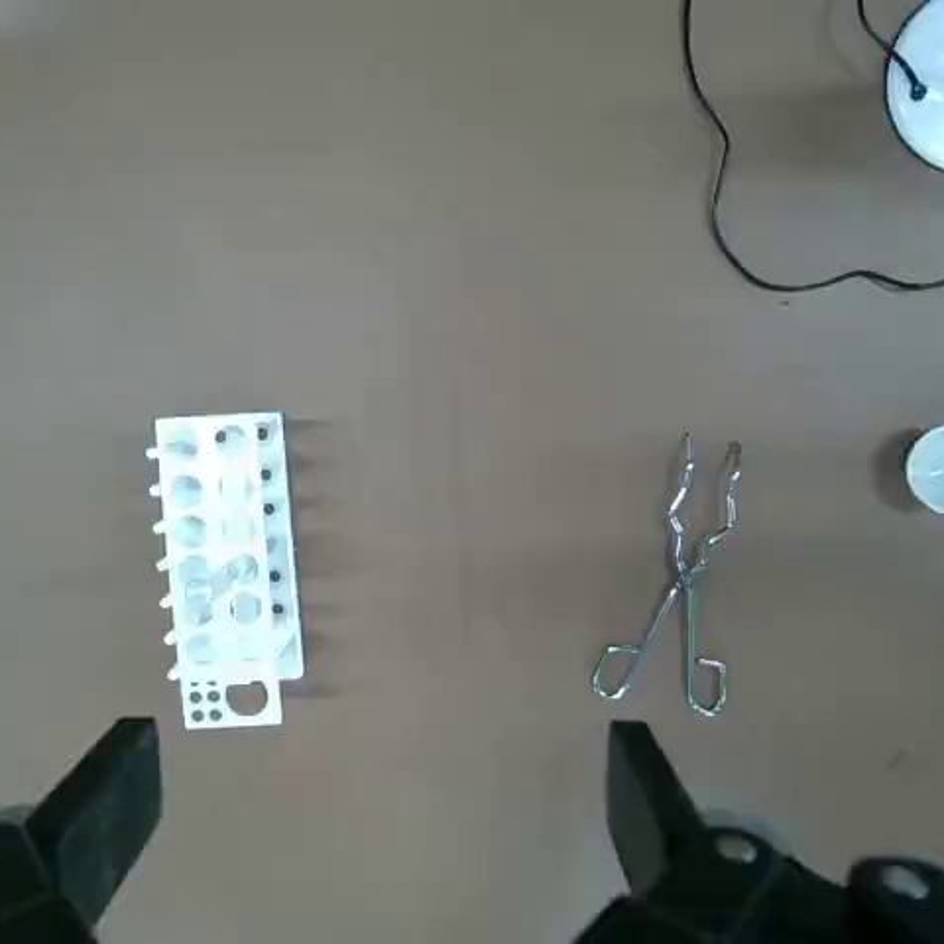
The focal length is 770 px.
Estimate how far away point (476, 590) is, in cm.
62.8
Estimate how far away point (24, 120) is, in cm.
58.9
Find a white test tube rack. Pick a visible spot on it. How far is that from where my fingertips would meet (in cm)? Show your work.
Where the fingertips would meet: pixel (389, 730), depth: about 15.6 cm
White test tube rack: pixel (225, 573), depth: about 53.0 cm
Forward = object depth - fingertip depth = 53.0 - 15.6 = 37.4 cm
Right of the fingertips: about -13.4 cm
Down from the fingertips: about 1.2 cm
Distance = sqrt(forward^2 + right^2 + down^2) = sqrt(37.4^2 + (-13.4)^2 + 1.2^2) = 39.7 cm
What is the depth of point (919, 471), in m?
0.594
